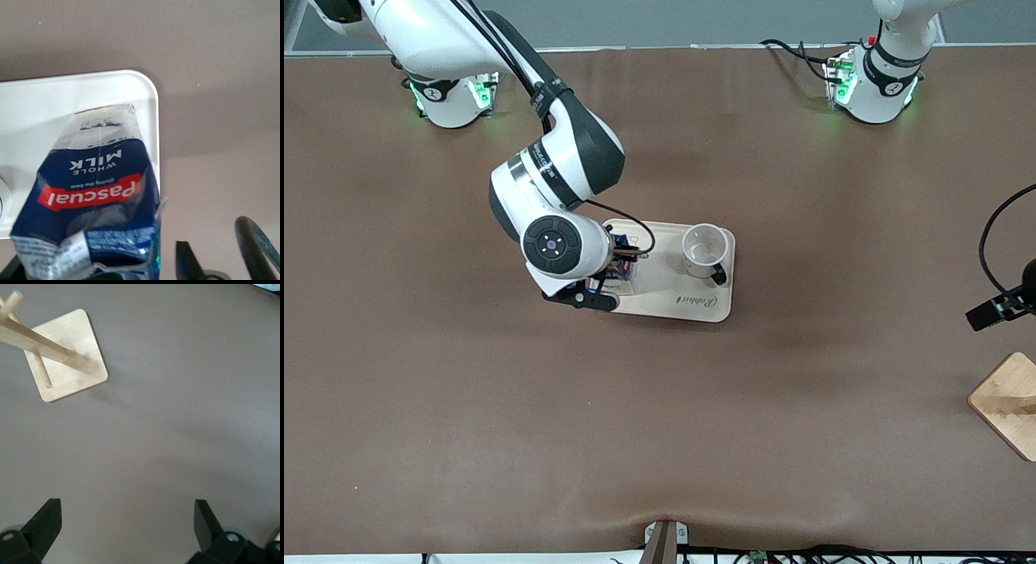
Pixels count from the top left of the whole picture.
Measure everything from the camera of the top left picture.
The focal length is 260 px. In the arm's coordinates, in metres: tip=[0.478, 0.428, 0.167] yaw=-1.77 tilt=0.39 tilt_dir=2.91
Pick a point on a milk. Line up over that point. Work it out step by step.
Milk: at (98, 214)
Spot straight below the gripper: (114, 136)
Error right in the picture ≈ 0.000 m
Error up in the picture ≈ 0.050 m (measured parallel to the ground, though from here the point appears below the landing spot)
Picture right, in the arm's axes = (cos(yaw), sin(yaw)) = (cos(-1.77), sin(-1.77)) = (-0.198, -0.980)
Picture up, in the arm's axes = (-sin(yaw), cos(yaw)) = (0.980, -0.198)
Move = error right × picture right + error up × picture up = 0.000 × (-0.198, -0.980) + 0.050 × (0.980, -0.198) = (0.049, -0.010) m
Target = tip + move = (0.478, 0.428) + (0.049, -0.010) = (0.527, 0.418) m
Distance to move = √(0.049² + (-0.010)²) = 0.050 m
Already lined up (within 0.02 m)? 0.050 ≥ 0.02, so no
